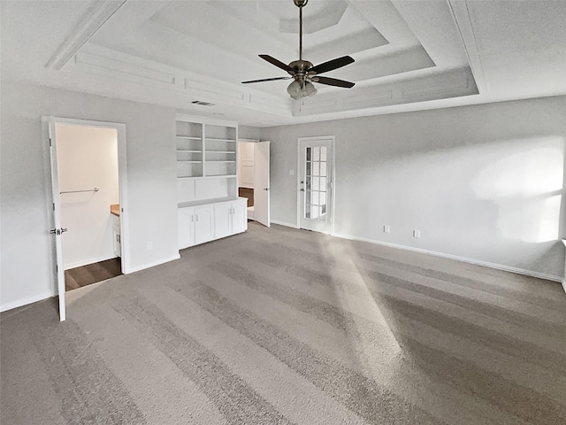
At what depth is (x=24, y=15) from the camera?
195 cm

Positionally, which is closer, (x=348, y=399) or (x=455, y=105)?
(x=348, y=399)

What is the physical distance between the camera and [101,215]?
16.3 feet

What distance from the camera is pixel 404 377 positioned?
234 centimetres

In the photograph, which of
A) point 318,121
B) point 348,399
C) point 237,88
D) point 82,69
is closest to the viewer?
point 348,399

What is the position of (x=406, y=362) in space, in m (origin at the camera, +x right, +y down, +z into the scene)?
(0.98, 1.19, 2.51)

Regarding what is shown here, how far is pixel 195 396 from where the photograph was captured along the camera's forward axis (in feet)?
7.06

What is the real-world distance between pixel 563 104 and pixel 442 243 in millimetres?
2396

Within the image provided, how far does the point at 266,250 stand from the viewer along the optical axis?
5578 millimetres

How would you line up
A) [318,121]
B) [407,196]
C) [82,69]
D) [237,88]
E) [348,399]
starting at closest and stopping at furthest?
[348,399] < [82,69] < [237,88] < [407,196] < [318,121]

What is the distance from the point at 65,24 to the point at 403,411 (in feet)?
11.0

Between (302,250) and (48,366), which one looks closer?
(48,366)

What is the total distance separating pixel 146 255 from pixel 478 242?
5.01m

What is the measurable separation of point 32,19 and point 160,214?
3096 mm

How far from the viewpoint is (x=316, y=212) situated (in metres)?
6.93

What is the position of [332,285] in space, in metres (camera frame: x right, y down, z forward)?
(0.63, 0.93, 4.04)

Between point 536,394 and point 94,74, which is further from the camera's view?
point 94,74

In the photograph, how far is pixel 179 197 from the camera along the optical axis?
5.97 m

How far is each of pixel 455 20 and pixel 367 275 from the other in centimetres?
317

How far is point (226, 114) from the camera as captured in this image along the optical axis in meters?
5.51

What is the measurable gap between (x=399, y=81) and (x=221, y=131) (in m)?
3.58

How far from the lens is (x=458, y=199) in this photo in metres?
4.93

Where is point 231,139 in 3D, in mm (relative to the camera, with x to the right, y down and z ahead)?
(-1085, -1530, 6613)
